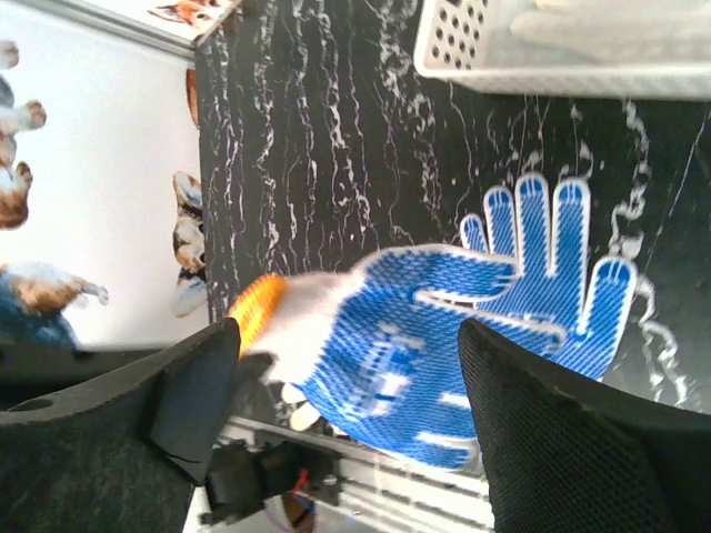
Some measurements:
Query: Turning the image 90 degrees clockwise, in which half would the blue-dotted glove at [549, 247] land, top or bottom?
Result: Bottom
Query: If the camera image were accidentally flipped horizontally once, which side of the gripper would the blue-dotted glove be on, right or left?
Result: Left
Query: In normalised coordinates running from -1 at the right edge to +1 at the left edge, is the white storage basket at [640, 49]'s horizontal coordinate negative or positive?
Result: Negative
